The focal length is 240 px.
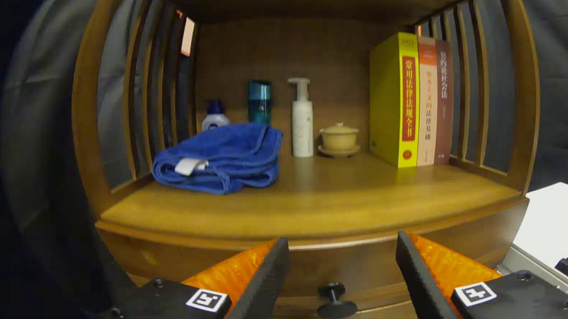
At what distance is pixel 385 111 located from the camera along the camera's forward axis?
1.492 ft

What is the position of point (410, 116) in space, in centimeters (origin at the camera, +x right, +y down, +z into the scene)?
(23.2, -9.1, 38.8)

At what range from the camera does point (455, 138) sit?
0.392 metres

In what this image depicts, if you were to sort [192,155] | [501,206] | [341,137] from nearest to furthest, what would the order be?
[501,206] < [192,155] < [341,137]

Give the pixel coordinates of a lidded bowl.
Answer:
(339, 138)

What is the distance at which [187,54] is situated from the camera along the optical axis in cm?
49.2

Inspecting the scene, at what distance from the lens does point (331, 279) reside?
215 millimetres

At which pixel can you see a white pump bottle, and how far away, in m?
(302, 118), 0.532 m

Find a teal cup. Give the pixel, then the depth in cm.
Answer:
(259, 100), 52.1 cm

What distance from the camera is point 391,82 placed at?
0.413 m

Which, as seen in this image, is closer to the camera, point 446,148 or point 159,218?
point 159,218

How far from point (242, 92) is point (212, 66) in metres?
0.116

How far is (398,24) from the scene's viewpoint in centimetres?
49.3

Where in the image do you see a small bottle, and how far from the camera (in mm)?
(215, 115), 526 mm

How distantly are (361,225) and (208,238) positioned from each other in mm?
159

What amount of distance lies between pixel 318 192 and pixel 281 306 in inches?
7.26

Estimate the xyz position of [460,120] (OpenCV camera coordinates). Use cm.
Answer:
(33.9, -8.6, 36.3)

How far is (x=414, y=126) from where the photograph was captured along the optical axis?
391 millimetres

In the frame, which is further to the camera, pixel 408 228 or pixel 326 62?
pixel 326 62

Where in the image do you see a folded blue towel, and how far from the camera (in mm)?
(218, 156), 340 mm

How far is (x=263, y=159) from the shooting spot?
35.3 centimetres

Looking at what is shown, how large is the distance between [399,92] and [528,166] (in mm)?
276

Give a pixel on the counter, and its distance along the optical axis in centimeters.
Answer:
[304, 202], 29.6 centimeters
